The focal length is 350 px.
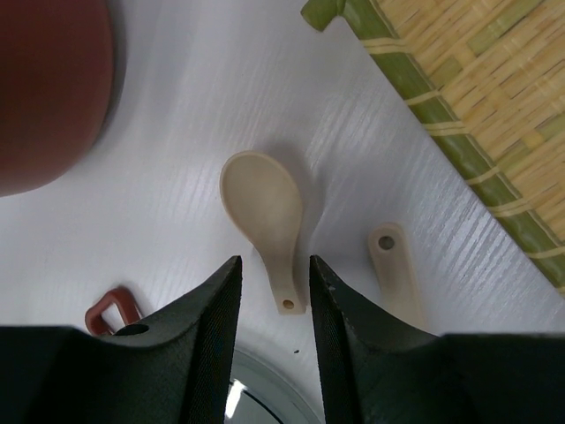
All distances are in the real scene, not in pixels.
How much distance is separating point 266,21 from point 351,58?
37 mm

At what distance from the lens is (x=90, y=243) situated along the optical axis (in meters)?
0.19

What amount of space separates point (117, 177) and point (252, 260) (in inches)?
3.27

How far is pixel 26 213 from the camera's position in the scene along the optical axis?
207 mm

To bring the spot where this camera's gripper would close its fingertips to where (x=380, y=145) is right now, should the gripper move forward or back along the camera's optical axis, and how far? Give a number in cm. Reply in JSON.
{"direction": "back", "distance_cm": 1.9}

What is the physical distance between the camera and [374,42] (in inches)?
4.06

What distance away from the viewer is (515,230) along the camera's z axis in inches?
4.41

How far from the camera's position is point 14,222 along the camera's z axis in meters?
0.21

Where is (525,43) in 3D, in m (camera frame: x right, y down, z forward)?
(0.073, -0.051, 0.102)

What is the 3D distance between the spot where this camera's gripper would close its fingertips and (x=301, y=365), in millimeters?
56

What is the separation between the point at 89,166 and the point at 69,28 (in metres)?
0.07

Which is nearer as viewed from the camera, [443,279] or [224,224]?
[443,279]

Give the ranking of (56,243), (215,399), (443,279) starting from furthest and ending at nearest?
1. (56,243)
2. (443,279)
3. (215,399)

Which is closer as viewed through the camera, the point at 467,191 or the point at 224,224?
the point at 467,191

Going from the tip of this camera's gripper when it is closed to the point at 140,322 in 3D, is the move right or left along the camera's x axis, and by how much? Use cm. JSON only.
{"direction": "left", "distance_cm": 2.9}

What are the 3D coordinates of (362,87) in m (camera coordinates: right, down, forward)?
(0.030, -0.047, 0.127)

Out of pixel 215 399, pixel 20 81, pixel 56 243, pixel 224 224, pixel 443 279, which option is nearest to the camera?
pixel 215 399

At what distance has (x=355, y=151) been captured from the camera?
134 millimetres

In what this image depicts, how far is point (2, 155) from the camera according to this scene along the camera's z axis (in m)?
0.12

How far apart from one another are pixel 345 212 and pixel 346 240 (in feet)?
0.04

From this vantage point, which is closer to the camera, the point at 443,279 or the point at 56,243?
the point at 443,279

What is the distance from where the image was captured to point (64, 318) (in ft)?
0.71

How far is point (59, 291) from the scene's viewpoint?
213 mm

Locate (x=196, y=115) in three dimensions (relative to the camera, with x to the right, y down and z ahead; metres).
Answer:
(-0.038, -0.044, 0.153)

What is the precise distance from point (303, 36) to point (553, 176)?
0.10 meters

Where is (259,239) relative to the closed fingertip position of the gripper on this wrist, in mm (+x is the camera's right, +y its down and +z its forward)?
(-6, -9, 2)

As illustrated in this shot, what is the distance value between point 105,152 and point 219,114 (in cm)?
6.9
